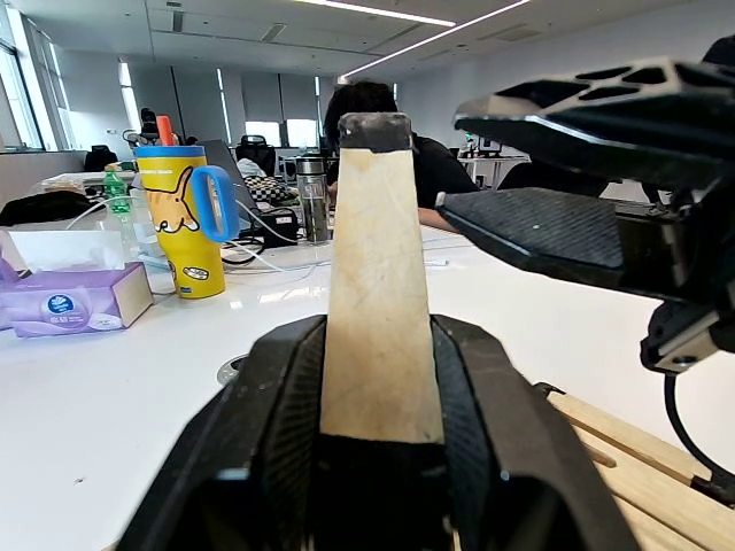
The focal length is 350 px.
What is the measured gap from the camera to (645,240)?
10.3 centimetres

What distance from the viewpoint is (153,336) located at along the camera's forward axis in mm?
407

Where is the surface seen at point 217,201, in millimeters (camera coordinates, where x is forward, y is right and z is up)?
(480, -217, 137)

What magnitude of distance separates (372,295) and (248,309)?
1.364 ft

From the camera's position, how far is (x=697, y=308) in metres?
0.096

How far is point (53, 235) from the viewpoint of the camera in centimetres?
40.7

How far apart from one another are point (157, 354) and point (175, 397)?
0.092 m

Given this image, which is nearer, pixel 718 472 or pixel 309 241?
pixel 718 472

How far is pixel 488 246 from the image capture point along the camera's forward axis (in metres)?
0.104

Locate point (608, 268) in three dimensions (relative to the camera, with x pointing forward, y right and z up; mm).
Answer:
(99, 66, 9)

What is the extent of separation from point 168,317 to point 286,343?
1.488ft

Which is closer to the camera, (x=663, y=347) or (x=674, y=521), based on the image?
(x=663, y=347)

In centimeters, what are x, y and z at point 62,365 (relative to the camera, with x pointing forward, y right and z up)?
(35.4, -31.8, -6.6)

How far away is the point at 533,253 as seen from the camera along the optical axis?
0.323ft

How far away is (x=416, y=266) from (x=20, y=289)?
19.93 inches

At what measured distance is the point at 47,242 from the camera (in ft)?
1.343

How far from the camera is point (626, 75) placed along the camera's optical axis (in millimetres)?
82

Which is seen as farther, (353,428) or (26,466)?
(26,466)

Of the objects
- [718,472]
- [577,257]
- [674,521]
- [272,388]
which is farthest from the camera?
[718,472]

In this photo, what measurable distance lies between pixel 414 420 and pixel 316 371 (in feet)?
0.081

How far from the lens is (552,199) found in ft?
0.358

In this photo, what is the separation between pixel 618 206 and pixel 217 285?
519mm

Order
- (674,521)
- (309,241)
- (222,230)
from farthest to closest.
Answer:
(309,241)
(222,230)
(674,521)
